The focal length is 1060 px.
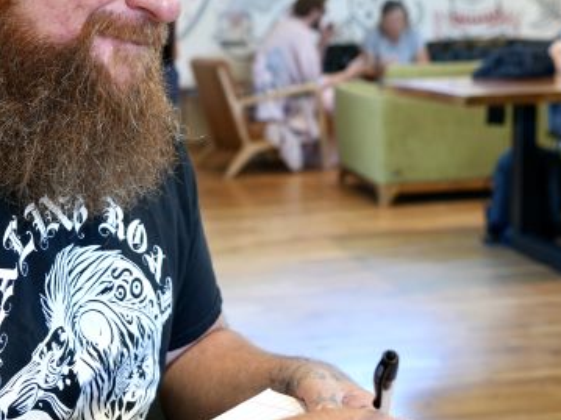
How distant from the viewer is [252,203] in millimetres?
6543

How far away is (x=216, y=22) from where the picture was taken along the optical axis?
9.00 m

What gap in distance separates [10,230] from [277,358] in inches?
15.4

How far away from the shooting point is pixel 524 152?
532 cm

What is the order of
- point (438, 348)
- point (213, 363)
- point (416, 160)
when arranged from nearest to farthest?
point (213, 363), point (438, 348), point (416, 160)

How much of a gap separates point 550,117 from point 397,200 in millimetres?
1270

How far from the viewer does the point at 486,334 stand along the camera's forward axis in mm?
3909

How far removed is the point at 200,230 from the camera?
1.39 m

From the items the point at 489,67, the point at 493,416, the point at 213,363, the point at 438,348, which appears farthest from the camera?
the point at 489,67

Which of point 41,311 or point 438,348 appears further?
point 438,348

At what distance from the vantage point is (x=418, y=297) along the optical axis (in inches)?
173

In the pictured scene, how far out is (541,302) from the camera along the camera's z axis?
4.34 m

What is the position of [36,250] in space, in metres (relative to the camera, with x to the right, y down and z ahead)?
(-0.25, 0.04, 1.06)

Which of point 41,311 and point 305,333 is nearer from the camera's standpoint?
point 41,311

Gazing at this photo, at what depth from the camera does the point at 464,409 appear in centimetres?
318

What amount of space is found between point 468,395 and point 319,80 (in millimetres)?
5130

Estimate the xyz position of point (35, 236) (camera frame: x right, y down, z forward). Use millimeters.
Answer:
(-249, 27, 1062)

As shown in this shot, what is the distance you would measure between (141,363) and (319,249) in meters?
4.12

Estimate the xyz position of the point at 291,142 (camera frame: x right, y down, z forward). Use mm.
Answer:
(76, -492, 7819)

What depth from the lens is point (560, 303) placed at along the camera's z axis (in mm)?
4307

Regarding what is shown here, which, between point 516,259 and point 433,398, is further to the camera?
point 516,259

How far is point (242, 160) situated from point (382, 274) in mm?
3027

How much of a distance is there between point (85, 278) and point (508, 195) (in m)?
4.51
